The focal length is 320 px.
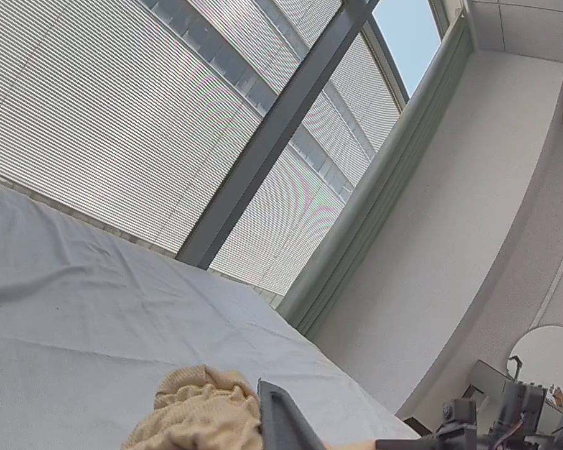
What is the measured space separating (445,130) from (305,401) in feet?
7.270

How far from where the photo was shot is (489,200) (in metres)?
1.909

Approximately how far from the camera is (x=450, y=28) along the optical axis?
6.819 feet

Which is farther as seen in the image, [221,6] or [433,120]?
[433,120]

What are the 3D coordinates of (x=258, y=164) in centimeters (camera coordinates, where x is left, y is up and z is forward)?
(10.3, 27.8, 145.4)

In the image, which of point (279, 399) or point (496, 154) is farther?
point (496, 154)

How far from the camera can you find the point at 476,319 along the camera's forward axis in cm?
217.8

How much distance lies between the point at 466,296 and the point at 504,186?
2.502 ft

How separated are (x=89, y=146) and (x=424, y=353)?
1.999 m

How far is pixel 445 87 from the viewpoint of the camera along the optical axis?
2.182 meters

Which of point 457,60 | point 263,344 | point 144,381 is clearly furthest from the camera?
point 457,60

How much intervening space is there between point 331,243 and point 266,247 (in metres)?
0.412

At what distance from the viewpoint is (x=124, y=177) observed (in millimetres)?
1153

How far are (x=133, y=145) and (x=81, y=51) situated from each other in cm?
39.6

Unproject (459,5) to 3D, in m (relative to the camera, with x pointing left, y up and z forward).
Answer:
(-1.415, 1.660, 2.034)

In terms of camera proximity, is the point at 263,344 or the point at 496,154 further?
the point at 496,154

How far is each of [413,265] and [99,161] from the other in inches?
73.09

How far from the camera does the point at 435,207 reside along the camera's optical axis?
208.2cm

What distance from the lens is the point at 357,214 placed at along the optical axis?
6.406ft

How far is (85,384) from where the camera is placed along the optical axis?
0.362 meters

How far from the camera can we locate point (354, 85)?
1.767 m

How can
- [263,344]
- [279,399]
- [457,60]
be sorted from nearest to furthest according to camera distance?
[279,399] < [263,344] < [457,60]

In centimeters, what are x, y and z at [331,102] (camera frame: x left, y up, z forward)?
(-27.7, 66.0, 167.7)
